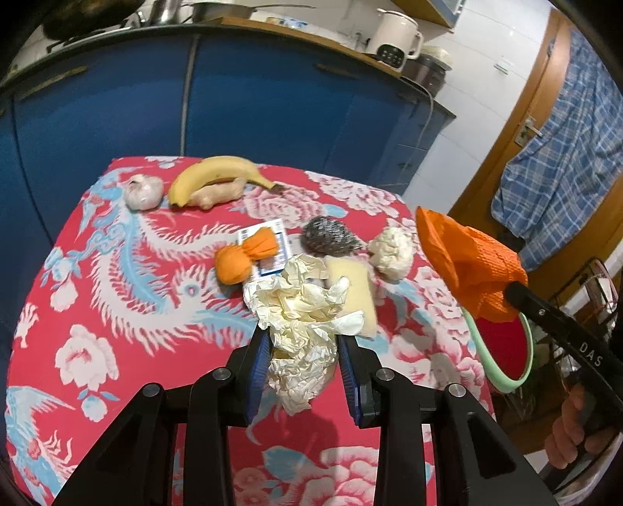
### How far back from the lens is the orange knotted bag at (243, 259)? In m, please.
0.199 m

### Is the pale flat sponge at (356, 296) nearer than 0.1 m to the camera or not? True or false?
false

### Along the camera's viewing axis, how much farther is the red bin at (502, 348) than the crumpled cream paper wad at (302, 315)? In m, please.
0.292 m

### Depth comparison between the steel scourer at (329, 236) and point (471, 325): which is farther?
point (471, 325)

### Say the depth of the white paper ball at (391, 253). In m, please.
0.276 m

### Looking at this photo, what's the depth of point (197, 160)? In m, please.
0.353 m

